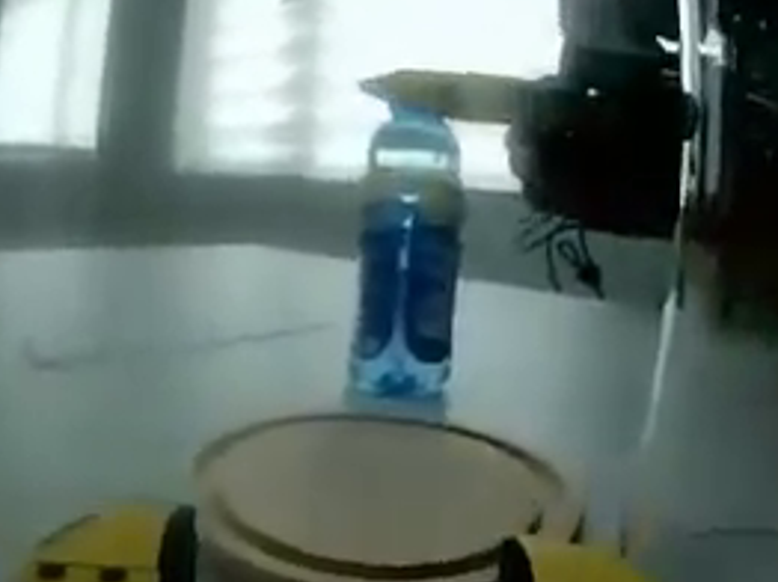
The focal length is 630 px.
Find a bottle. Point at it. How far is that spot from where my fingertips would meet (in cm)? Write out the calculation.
Where the fingertips would meet: pixel (350, 493), depth: about 12.4 cm
Bottle: pixel (411, 191), depth: about 39.9 cm
Forward = object depth - fingertip depth = 39.9 - 12.4 = 27.5 cm
Right of the fingertips: about 3.3 cm
Down from the fingertips: about -8.9 cm
Distance = sqrt(forward^2 + right^2 + down^2) = sqrt(27.5^2 + 3.3^2 + (-8.9)^2) = 29.1 cm
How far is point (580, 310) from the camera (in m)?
0.833
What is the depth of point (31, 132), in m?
3.330
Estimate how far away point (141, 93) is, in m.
2.601
